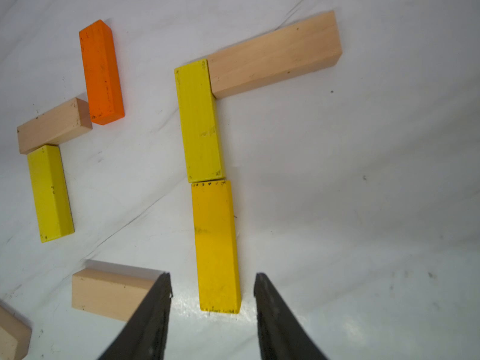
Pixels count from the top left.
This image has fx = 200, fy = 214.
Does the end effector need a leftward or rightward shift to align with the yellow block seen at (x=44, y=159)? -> left
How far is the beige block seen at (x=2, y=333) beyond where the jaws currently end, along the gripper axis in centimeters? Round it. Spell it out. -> six centimetres
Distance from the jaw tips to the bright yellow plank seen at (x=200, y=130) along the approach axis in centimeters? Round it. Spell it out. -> nine centimetres
